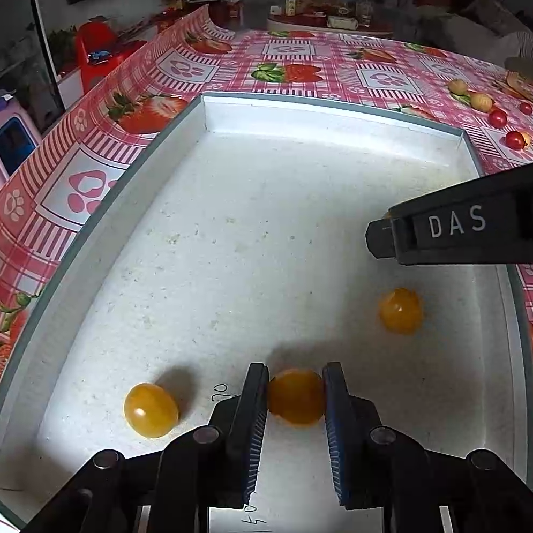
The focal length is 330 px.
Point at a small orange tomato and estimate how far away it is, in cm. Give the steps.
Pixel: (400, 309)
Opposite edges: (400, 287), (400, 333)
Apparent size = 333 - 287 = 46 px
True size ≈ 2.0 cm
Depth = focal length · true size / apparent size = 330 · 2.0 / 46 = 14.3 cm
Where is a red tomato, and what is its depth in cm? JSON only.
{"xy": [496, 115], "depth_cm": 29.0}
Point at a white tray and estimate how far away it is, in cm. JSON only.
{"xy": [225, 253], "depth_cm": 17.1}
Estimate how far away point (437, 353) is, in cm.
14.4
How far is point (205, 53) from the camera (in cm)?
37.9
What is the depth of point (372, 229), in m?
0.164
